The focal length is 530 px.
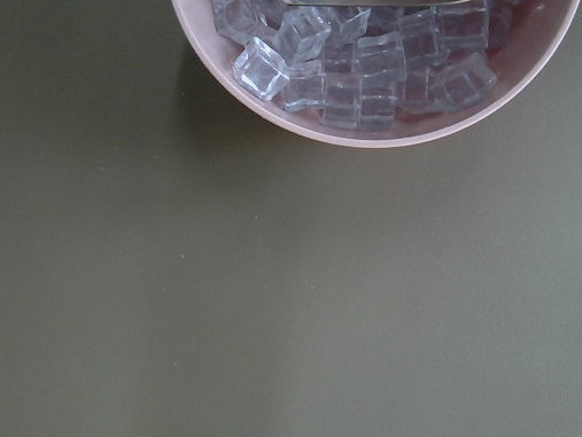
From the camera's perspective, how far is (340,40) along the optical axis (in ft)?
0.917

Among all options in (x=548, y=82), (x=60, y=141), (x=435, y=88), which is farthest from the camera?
(x=60, y=141)

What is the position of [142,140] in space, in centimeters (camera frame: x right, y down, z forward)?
(-9.5, -5.0, 34.3)

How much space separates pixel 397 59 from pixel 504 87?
0.061 m

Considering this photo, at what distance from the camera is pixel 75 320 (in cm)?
34.8

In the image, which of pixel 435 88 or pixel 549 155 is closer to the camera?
pixel 435 88

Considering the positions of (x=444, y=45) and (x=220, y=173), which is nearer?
(x=444, y=45)

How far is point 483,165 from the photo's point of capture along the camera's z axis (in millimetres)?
327

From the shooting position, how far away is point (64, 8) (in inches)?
13.61

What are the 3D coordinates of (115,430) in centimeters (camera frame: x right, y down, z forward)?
(-11.2, 13.6, 34.7)

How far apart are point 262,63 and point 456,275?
0.576ft

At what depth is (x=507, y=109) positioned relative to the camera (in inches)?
12.82

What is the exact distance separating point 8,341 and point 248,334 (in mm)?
155

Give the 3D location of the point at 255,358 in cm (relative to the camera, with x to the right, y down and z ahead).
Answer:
(-2.2, 8.9, 34.0)

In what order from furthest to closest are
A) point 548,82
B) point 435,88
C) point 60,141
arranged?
point 60,141 → point 548,82 → point 435,88

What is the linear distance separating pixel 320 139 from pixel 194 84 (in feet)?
0.426

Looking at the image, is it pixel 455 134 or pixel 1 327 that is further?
pixel 1 327

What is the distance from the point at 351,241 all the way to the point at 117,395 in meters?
0.179

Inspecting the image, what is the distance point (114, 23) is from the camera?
34.4 cm

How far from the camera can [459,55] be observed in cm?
27.1

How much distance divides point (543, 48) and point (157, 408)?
303 mm

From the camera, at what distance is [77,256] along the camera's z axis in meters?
0.347

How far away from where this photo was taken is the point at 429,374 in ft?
1.087
